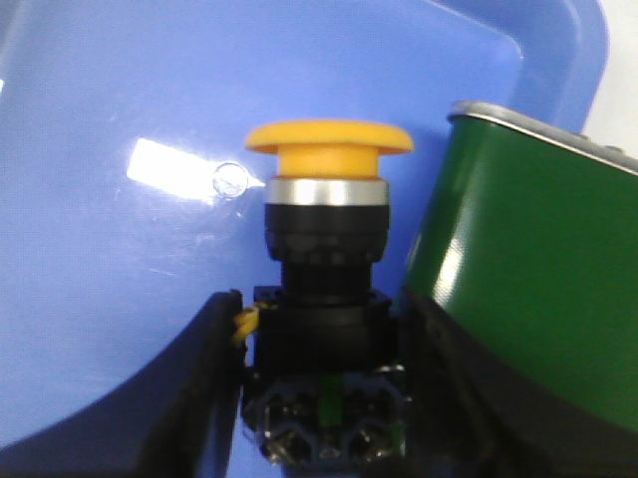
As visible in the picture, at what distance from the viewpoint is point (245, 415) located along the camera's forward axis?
110 millimetres

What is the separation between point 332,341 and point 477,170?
0.091 meters

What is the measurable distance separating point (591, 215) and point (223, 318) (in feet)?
0.438

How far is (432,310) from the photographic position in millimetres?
110

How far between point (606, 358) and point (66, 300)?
21.5 cm

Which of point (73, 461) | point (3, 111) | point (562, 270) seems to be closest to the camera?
point (73, 461)

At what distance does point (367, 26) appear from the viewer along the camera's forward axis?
228mm

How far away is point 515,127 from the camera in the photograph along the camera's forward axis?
0.167 metres

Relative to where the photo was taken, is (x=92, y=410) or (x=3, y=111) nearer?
(x=92, y=410)

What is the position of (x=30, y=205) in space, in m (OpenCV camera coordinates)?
(-0.124, -0.005, 0.212)

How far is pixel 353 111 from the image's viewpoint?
22.7 centimetres

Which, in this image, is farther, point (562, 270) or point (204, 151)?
point (204, 151)

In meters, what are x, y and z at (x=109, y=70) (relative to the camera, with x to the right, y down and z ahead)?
(-0.092, -0.064, 0.216)

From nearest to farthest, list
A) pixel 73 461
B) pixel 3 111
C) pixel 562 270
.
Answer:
pixel 73 461
pixel 562 270
pixel 3 111

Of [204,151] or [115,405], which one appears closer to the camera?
[115,405]

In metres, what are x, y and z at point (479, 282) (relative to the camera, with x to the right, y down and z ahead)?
(0.055, 0.022, 0.167)

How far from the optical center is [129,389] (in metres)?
0.078

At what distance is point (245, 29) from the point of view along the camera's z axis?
22.2 centimetres

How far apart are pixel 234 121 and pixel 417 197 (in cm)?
9.1

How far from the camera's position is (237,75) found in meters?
0.222

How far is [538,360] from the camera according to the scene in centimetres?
17.0

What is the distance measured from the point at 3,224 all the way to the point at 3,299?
0.032 meters

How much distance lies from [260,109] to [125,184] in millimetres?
69
